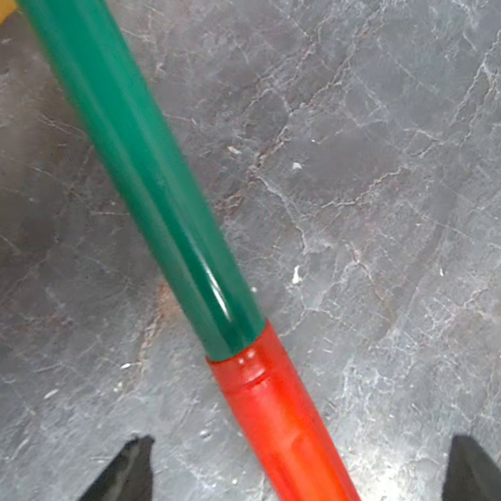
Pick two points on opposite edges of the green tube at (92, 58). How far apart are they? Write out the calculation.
Physical span ≈ 2.1 cm
Edges: (58, 77), (124, 42)
Span in the image = sqrt((124 - 58)^2 + (77 - 42)^2) = 75 px
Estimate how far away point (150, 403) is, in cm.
19.1
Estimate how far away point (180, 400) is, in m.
0.19
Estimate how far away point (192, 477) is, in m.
0.19
